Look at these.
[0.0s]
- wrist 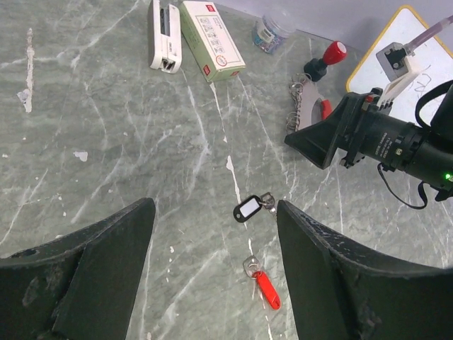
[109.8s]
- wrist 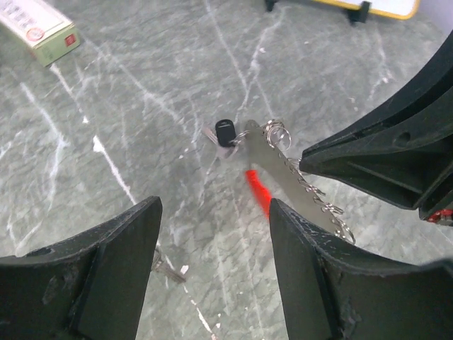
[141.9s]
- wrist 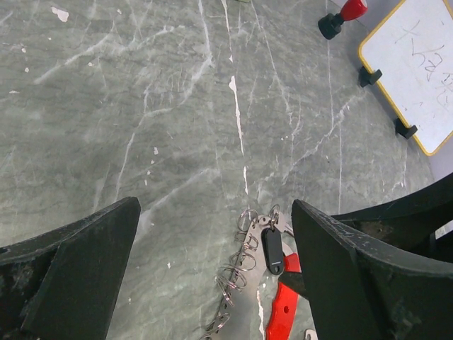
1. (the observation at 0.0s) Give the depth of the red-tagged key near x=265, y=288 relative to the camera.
about 33 centimeters
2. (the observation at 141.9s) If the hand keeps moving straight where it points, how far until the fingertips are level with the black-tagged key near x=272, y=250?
about 4 centimeters
